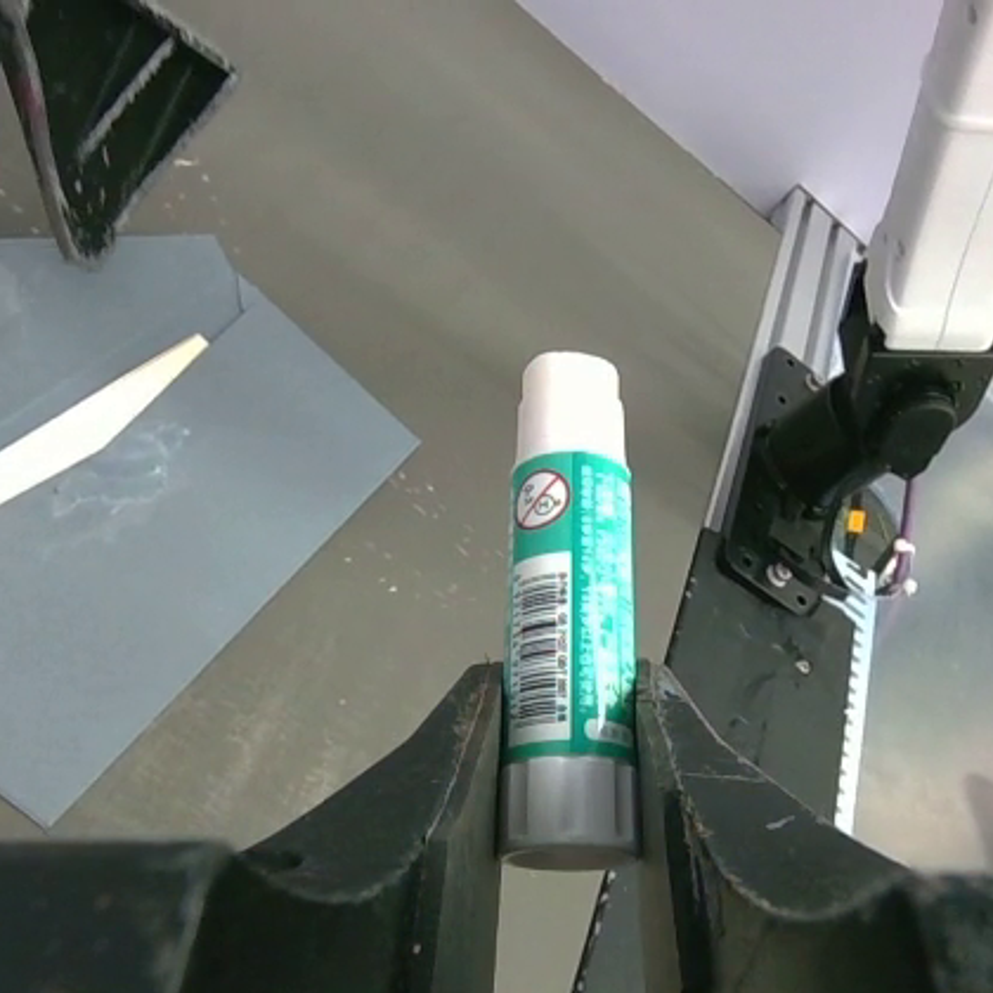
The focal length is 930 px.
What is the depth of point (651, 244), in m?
0.602
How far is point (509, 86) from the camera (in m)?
0.589
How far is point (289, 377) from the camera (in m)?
0.401
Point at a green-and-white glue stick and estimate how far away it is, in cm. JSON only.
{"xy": [570, 620], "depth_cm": 12.9}
